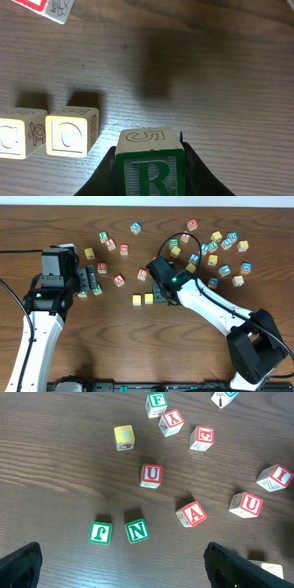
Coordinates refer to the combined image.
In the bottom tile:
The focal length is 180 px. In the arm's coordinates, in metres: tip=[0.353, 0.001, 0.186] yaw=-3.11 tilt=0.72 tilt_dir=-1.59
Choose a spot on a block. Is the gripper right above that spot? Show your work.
Block: pixel (191, 513)
Spot straight below the gripper: (115, 543)
Gap right in the picture ~ 0.112 m
Gap up in the picture ~ 0.044 m
Picture right, in the arm's axes = (cos(yaw), sin(yaw)) = (cos(-3.11), sin(-3.11)) = (-1.000, -0.032)
Picture up, in the arm's axes = (-sin(yaw), cos(yaw)) = (0.032, -1.000)
Move = gap right * picture right + gap up * picture up = 0.112 * (-1.000, -0.032) + 0.044 * (0.032, -1.000) = (-0.111, -0.048) m
Target = tip + move = (0.353, 0.001) + (-0.111, -0.048) = (0.242, -0.047) m
Length of the move = sqrt((-0.111)**2 + (-0.048)**2) = 0.121 m
Lined up (within 0.02 m)? 0.121 >= 0.02, so no
